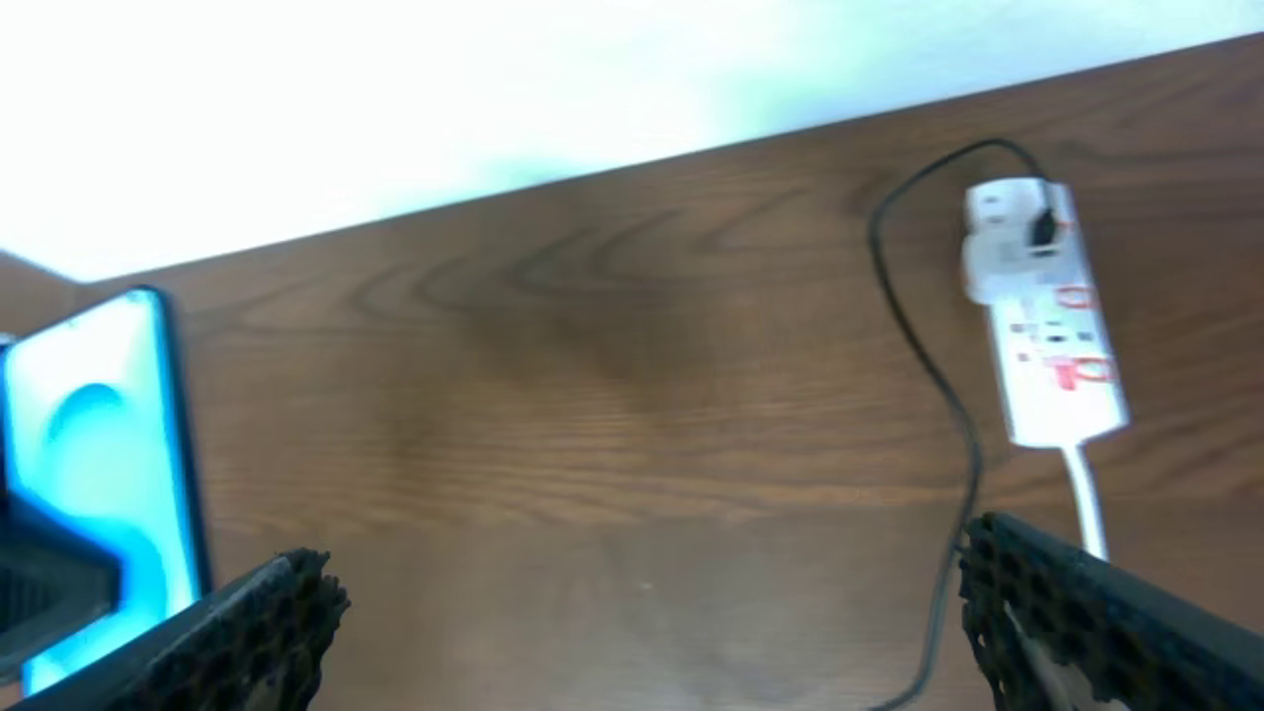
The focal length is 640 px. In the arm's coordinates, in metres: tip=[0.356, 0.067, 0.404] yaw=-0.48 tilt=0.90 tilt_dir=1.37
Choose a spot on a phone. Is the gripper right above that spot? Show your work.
Phone: pixel (99, 443)
Spot straight below the gripper: (817, 633)
Offset right in the picture: about -0.206 m
Offset up in the picture: about 0.052 m
Picture right, in the arm's axes = (cos(yaw), sin(yaw)) = (cos(-0.48), sin(-0.48)) = (0.887, -0.462)
Picture up, in the arm's axes = (-sin(yaw), cos(yaw)) = (0.462, 0.887)
Move = offset right * picture right + offset up * picture up = -0.206 * (0.887, -0.462) + 0.052 * (0.462, 0.887) = (-0.159, 0.141) m
Target = tip + move = (0.356, 0.067) + (-0.159, 0.141) = (0.197, 0.208) m
Distance to move = sqrt((-0.159)^2 + 0.141^2) = 0.213 m
Lined up (within 0.02 m)? 0.213 >= 0.02, so no
